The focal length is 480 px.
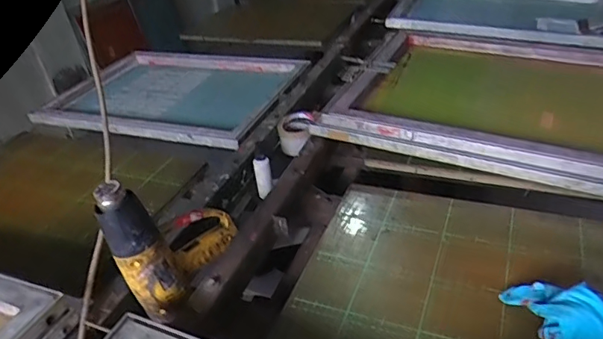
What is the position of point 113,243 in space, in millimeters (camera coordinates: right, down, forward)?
(-243, 96, 619)

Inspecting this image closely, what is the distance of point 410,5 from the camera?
1553 mm

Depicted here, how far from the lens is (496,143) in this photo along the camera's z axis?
32.34 inches

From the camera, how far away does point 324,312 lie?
0.681 m

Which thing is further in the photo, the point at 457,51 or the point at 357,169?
the point at 457,51

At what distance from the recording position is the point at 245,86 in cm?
128.1

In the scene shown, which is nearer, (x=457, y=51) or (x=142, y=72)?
(x=457, y=51)

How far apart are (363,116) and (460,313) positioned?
40.8cm

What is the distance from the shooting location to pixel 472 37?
1.214 m

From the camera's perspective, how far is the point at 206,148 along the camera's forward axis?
3.542 ft

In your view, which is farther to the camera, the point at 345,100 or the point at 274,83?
the point at 274,83

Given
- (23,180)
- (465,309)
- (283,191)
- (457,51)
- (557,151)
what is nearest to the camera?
(465,309)

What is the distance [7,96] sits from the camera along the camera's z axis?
2.441 meters

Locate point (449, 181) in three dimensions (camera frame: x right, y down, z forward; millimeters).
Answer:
(287, 22, 928)

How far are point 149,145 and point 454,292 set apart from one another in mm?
739

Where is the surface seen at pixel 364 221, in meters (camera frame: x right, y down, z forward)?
(0.109, 0.089, 0.826)

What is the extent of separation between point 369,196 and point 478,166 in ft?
0.666

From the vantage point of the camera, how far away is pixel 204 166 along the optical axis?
1.049 metres

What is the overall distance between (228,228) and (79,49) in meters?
2.147

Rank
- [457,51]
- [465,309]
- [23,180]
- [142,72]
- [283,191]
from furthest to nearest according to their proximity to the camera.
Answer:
[142,72] > [457,51] > [23,180] > [283,191] > [465,309]

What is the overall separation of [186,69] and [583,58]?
1.028 m

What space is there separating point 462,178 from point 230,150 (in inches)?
19.14

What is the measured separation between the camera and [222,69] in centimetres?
139.6
